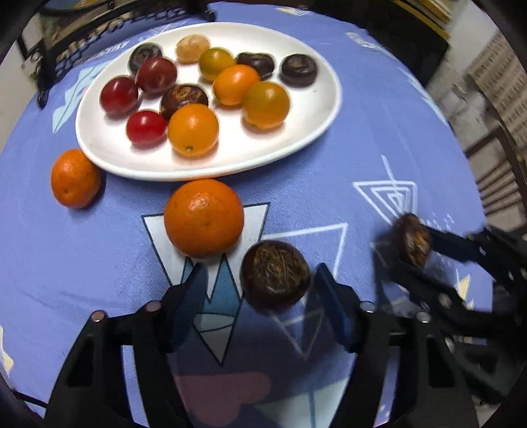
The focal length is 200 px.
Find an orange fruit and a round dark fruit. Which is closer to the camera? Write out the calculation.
Orange fruit: pixel (204, 213), depth ≈ 9.6 cm
Round dark fruit: pixel (299, 70), depth ≈ 15.9 cm
Depths: 9.6 < 15.9
Answer: orange fruit
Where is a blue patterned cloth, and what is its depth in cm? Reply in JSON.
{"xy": [244, 367], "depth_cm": 10.2}
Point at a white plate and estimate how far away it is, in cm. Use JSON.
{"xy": [242, 149], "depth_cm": 14.3}
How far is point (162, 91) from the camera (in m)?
0.145
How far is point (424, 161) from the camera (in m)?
0.179
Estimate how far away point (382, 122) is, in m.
0.187
